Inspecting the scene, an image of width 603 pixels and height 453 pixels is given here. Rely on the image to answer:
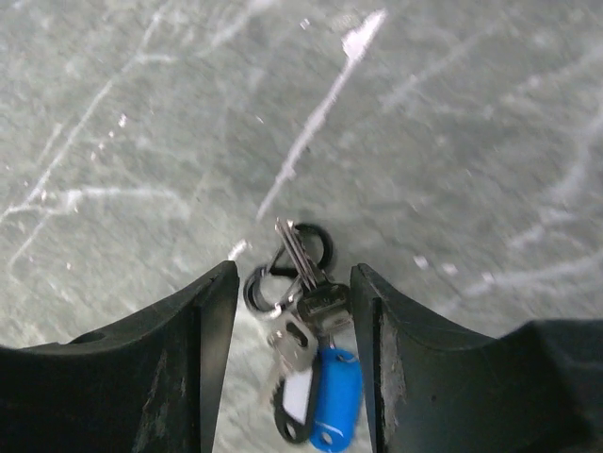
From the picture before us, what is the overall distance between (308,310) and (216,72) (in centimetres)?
11.9

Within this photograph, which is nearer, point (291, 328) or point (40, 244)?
point (291, 328)

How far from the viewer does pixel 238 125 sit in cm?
17.4

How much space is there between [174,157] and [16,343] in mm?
189

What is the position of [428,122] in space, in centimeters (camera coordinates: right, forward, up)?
(4.5, 14.0, 3.8)

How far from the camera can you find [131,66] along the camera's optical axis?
19.9 centimetres

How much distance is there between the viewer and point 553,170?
0.408 ft

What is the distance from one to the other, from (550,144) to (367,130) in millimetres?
64

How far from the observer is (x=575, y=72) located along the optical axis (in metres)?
0.120

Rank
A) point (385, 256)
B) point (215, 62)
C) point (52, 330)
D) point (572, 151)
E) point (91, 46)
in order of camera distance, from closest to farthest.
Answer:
point (572, 151) < point (385, 256) < point (215, 62) < point (91, 46) < point (52, 330)

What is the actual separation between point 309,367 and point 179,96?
14.5 centimetres

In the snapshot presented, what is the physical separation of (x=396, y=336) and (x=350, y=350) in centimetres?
8.8

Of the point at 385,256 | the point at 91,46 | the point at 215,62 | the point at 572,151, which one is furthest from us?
the point at 91,46

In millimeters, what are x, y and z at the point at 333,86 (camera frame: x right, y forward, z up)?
(10, 154, 57)

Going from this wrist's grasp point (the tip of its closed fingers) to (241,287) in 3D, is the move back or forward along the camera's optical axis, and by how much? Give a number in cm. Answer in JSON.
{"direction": "forward", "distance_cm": 2.8}

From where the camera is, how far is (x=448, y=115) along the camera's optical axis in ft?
0.449

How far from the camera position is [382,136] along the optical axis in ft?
0.482

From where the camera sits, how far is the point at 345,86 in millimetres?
152

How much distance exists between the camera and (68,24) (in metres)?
0.218

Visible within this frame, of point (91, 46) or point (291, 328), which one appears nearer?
point (291, 328)

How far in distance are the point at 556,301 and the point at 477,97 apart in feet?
0.250

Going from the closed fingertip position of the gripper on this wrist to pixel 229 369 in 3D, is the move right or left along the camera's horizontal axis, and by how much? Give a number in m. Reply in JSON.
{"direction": "left", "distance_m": 0.036}

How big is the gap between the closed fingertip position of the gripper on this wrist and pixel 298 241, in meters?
0.014

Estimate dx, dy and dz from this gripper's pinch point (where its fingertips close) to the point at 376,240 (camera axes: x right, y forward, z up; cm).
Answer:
(3.1, 0.0, 1.0)

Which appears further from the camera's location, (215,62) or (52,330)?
(52,330)

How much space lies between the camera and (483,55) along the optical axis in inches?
5.16

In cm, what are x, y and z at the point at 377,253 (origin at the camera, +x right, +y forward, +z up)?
(2.8, 15.0, -1.2)
